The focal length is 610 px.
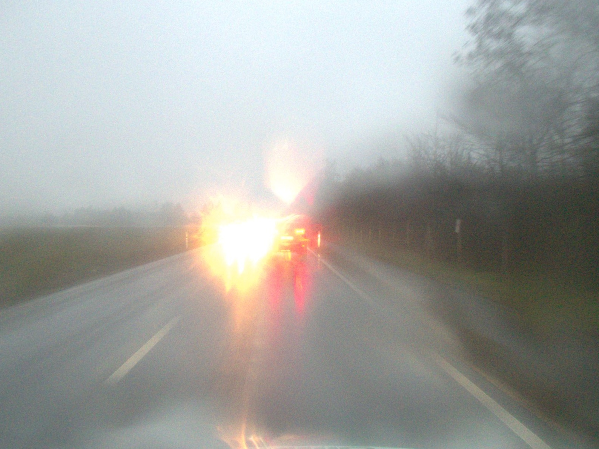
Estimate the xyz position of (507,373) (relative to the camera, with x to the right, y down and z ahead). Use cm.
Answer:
(226, 155, 664)

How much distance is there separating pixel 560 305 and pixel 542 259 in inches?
230

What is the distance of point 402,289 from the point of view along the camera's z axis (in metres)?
14.6

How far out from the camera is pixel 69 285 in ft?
56.5

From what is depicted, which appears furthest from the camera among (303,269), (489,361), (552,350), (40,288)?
(303,269)

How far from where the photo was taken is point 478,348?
7.84 m

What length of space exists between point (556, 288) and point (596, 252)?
4.15 m

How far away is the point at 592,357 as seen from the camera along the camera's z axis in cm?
793

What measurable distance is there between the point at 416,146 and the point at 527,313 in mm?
33800

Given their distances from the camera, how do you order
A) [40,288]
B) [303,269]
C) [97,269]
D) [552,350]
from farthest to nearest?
[303,269] → [97,269] → [40,288] → [552,350]

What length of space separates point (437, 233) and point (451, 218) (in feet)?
12.8

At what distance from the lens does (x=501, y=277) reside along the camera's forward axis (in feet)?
62.9

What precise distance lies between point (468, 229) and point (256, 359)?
2000 centimetres

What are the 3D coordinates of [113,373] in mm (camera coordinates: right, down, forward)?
(-1870, 1432, 6123)

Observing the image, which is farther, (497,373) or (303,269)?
(303,269)

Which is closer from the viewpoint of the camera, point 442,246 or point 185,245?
point 442,246

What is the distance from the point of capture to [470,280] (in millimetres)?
18720

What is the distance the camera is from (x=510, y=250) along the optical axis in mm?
19136

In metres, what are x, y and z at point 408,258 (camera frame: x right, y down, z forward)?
(5.09, 1.53, 28.48)

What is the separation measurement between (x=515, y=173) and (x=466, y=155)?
1452 cm

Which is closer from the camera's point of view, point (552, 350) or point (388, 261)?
point (552, 350)

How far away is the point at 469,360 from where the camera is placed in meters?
7.16

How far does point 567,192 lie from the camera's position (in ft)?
64.2
